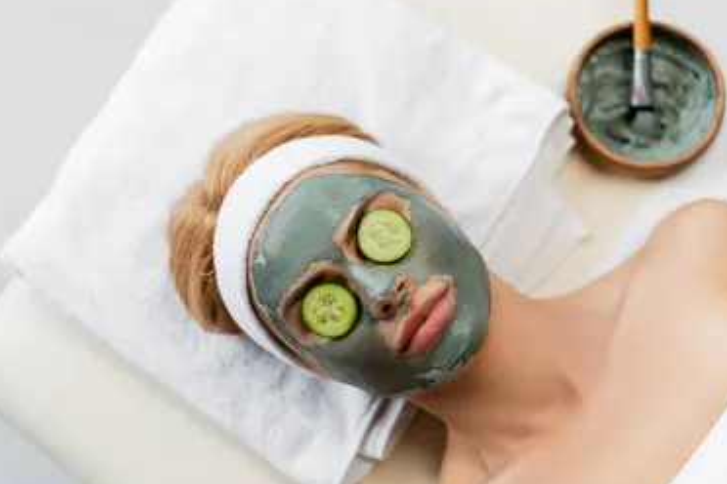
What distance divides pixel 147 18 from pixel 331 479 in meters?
1.06

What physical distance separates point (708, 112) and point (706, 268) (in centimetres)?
27

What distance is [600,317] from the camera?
130 centimetres

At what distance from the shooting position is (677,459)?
1192 millimetres

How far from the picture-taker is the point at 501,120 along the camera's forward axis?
1404 mm

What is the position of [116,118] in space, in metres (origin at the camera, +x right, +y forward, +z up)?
(-0.29, 1.43, 0.15)

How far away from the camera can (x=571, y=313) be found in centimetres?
131

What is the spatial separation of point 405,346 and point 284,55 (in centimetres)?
45

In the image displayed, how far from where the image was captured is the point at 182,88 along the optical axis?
4.66 ft

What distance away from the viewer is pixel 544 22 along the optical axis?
148 cm

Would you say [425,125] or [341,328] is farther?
[425,125]

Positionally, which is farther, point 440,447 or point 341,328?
point 440,447

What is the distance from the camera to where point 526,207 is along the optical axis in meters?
1.43

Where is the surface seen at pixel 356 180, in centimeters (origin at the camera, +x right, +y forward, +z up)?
(-1, 115, 6)

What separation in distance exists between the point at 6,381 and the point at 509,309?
634 mm

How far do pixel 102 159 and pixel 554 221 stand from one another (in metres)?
0.55

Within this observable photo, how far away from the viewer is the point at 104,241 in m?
1.41

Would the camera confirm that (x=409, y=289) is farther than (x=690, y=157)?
No

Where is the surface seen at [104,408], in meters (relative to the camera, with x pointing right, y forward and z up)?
(-0.31, 1.45, -0.20)

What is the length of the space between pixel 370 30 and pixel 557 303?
394mm

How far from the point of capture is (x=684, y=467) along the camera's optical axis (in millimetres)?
1173
